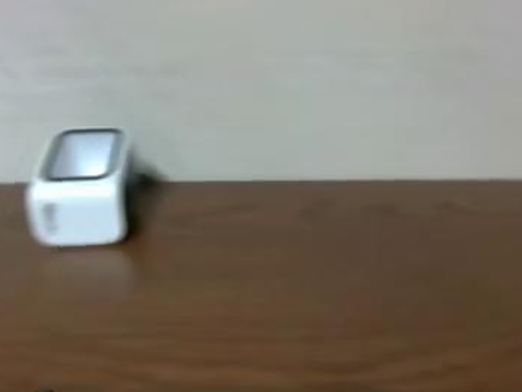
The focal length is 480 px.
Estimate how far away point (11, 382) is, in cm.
32.4
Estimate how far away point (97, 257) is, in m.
0.457
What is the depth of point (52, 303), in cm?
39.9
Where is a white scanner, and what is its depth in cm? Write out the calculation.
Location: (80, 187)
Edge pixels: (27, 187), (126, 187)
Apparent span = 126 − 27 = 99 px
Physical span ≈ 8.9 cm
Depth = focal length × physical span / apparent span = 480 × 8.9 / 99 = 43.2 cm
